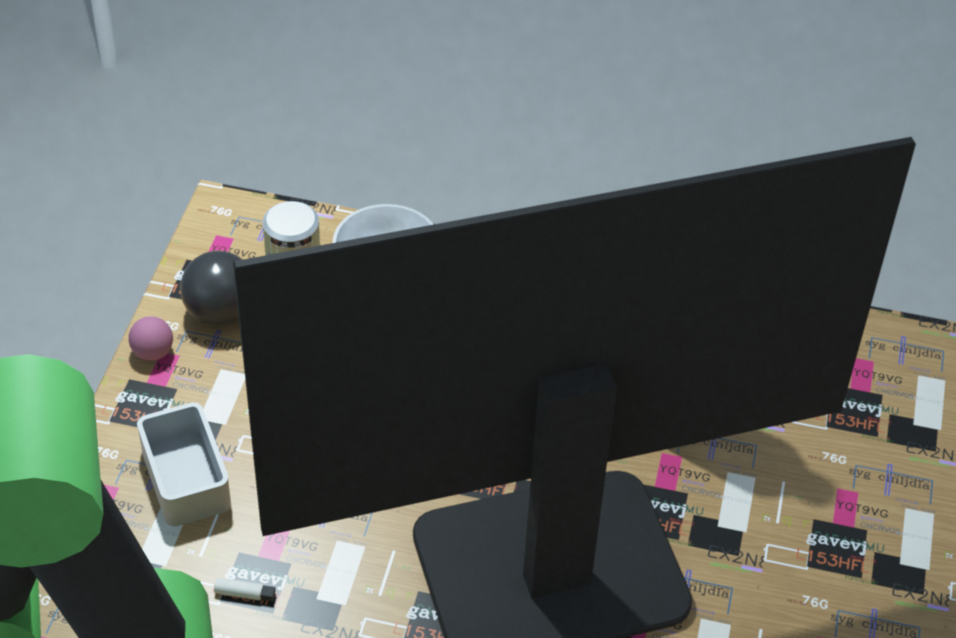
**Question:** Distance of the ball at (150, 338) relative to the plug at (244, 589)? Use meters. Format: JSON
**Answer:** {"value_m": 0.29}

**Question:** depth of the surface at (29, 563)
Use meters. Format: JSON
**Answer:** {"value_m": 1.19}

**Question:** How far does the camera sit from the ball at (150, 338)? Use meters. Format: JSON
**Answer:** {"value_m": 1.74}

